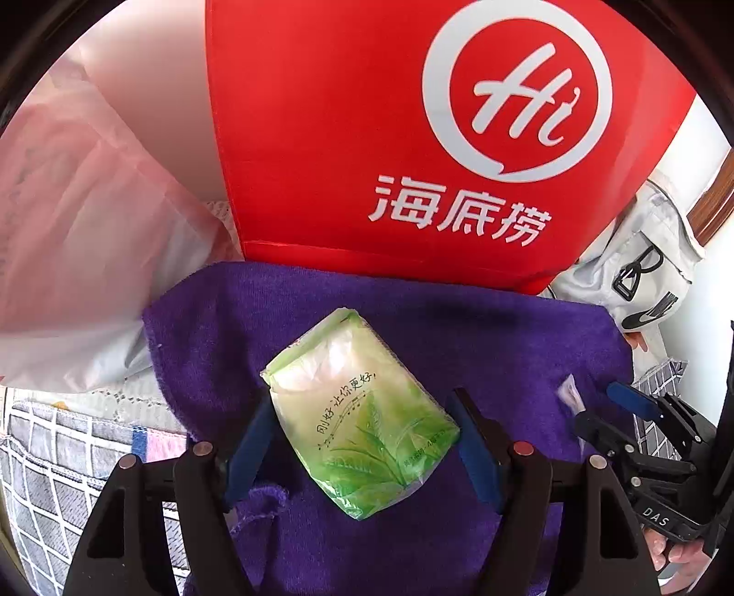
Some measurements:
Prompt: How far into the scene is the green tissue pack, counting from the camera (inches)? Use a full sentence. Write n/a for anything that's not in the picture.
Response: The picture puts the green tissue pack at a depth of 3.8in.

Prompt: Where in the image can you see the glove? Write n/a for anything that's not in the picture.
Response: n/a

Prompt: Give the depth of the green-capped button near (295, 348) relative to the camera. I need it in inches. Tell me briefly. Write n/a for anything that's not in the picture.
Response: n/a

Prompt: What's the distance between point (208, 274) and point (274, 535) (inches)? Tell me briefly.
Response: Straight-line distance, point (208, 274) to point (274, 535): 5.6in.

